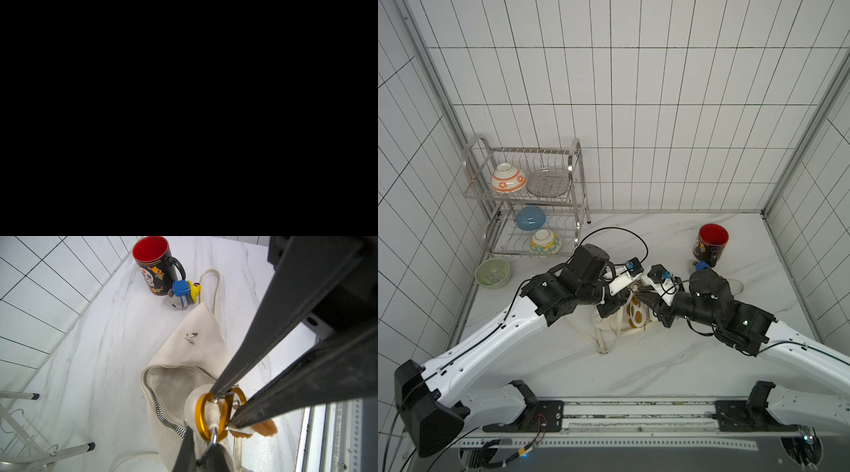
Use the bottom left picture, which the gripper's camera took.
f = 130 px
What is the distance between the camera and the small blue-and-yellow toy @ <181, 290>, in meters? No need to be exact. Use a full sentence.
In this image, the depth of the small blue-and-yellow toy @ <181, 290> is roughly 0.36 m.
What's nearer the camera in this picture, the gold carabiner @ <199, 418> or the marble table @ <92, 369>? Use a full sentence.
Between the gold carabiner @ <199, 418> and the marble table @ <92, 369>, the one closer to the camera is the gold carabiner.
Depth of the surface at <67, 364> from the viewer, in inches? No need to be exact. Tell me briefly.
The surface at <67, 364> is at a depth of 15 in.
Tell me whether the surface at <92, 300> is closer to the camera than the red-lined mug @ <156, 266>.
no
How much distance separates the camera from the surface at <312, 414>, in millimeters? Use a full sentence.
The surface at <312, 414> lies at roughly 291 mm from the camera.
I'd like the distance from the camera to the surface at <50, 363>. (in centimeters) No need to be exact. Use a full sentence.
The z-distance from the camera to the surface at <50, 363> is 38 cm.
